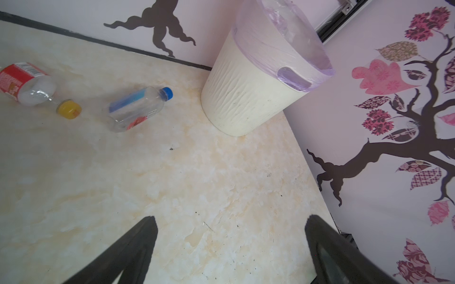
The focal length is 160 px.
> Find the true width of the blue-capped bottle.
7 cm wide.
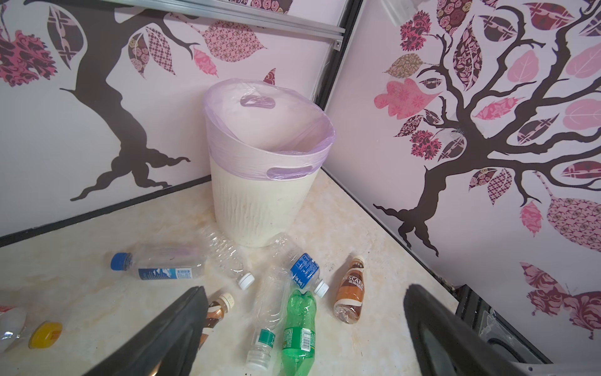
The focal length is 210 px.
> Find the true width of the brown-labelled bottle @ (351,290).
6 cm wide.
